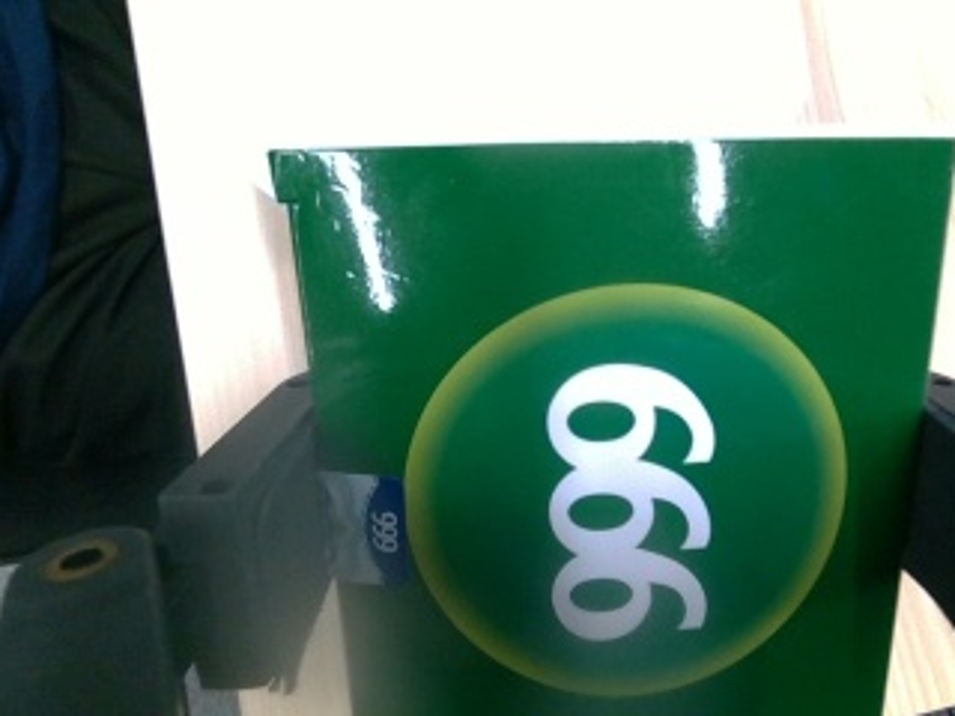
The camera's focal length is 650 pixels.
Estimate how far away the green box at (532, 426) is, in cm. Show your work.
Actual size ≈ 7.5 cm
Opposite edges: (320, 426), (914, 426)
Apparent size = 914 - 320 = 594 px
Depth = focal length × actual size / apparent size = 650 × 7.5 / 594 = 8.2 cm
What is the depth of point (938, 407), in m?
0.08
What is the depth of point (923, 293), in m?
0.08
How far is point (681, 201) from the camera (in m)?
0.07
